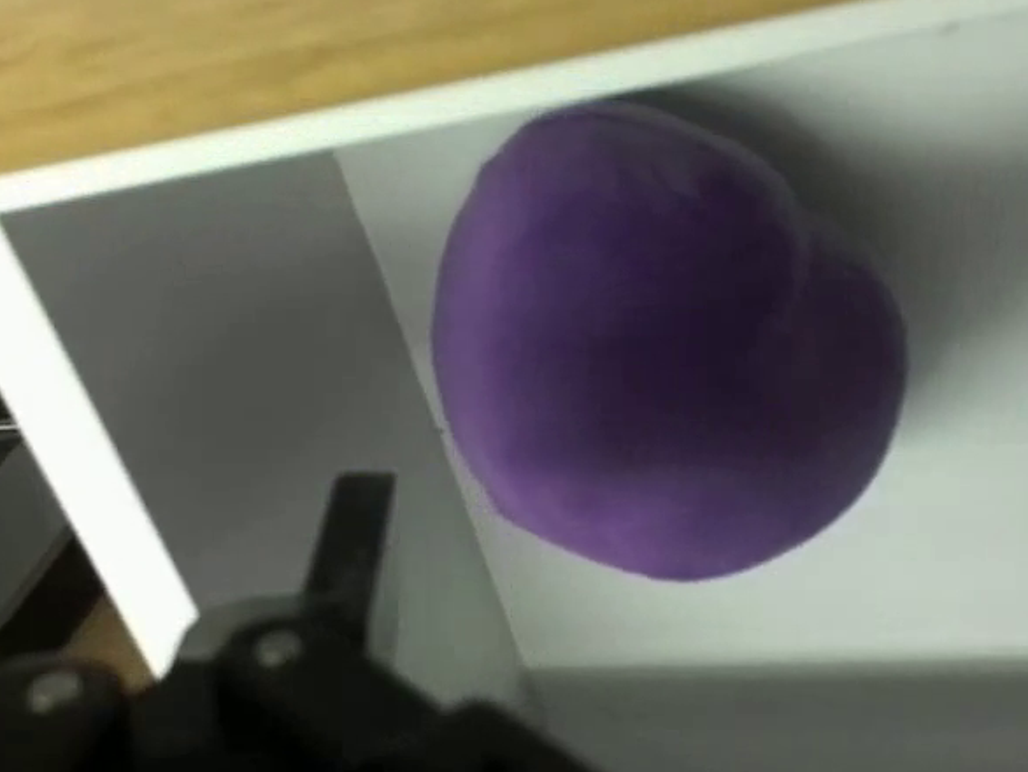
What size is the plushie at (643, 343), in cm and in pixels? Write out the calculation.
Physical span ≈ 7.6 cm
Endpoints: (443, 257), (888, 448)
Span in pixels = sqrt((888 - 443)^2 + (448 - 257)^2) = 484 px
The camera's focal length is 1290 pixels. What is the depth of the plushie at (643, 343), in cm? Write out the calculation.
Distance from the camera = focal length * physical span / span in pixels = 1290 * 7.6 / 484 = 20.3 cm
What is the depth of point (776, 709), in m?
0.296
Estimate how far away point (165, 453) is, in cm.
18.6
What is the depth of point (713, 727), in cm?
30.5
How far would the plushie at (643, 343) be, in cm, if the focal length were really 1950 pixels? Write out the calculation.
Distance from the camera = focal length * physical span / span in pixels = 1950 * 7.6 / 484 = 30.6 cm
